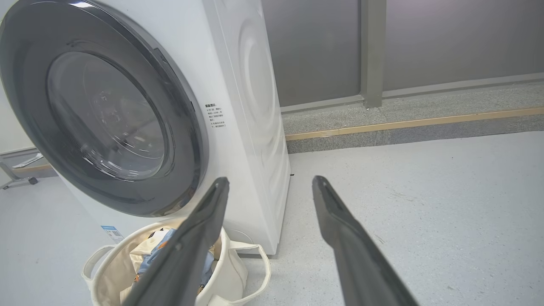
<question>Distance of the tan strip located at [403, 125] from the lens?</question>
<answer>Around 988 mm</answer>
<question>Distance of point [208, 115] from the lens?</question>
<answer>Around 406 mm</answer>
<question>Distance of point [301, 177] from the lens?</question>
<answer>Around 961 mm</answer>
<question>Distance of point [52, 287] from the lens?</question>
<answer>Around 694 mm</answer>
